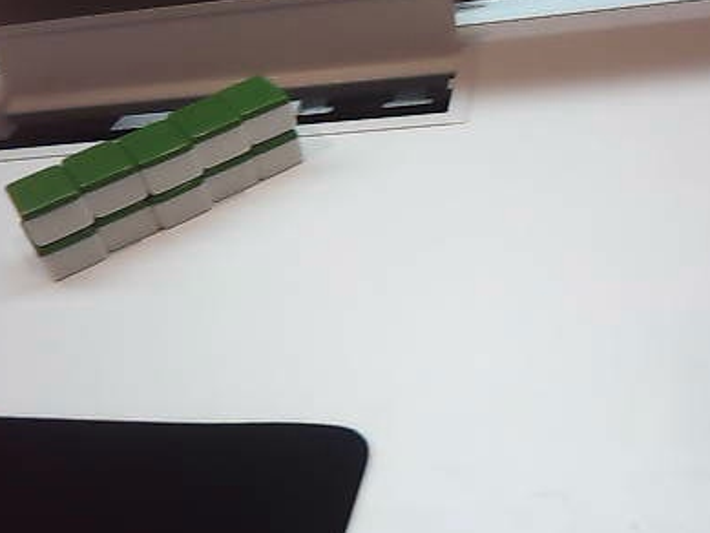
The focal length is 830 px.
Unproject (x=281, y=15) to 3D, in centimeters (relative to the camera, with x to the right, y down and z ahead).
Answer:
(-5.2, -18.5, 64.2)

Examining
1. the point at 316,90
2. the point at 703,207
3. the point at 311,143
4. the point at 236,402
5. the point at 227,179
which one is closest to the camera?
the point at 236,402

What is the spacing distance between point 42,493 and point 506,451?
0.633 feet

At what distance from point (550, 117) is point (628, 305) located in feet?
0.62

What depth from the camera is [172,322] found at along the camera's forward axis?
0.44 meters

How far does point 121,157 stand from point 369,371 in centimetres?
21.3

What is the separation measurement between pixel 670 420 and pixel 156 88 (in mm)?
511

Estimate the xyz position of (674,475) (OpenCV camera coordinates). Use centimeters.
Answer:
(11.8, 7.8, 29.4)

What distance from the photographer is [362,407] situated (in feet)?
1.18

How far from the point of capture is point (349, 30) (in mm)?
637

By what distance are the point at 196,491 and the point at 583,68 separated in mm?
389

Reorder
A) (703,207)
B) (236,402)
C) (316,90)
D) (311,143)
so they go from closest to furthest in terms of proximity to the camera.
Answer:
1. (236,402)
2. (703,207)
3. (311,143)
4. (316,90)

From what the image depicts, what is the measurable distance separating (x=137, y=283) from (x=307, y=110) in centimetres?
19.7

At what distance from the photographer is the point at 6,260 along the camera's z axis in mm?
525

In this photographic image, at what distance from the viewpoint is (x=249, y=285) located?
0.45 meters

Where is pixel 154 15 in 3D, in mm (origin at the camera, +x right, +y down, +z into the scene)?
(-148, -187, 663)

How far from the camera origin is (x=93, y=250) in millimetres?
497

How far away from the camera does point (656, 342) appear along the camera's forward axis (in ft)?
1.15

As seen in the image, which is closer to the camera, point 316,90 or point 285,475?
point 285,475

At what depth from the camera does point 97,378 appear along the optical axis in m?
0.42

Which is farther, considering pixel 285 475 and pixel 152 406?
pixel 152 406

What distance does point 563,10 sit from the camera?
0.65m

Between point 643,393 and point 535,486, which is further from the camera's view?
point 643,393
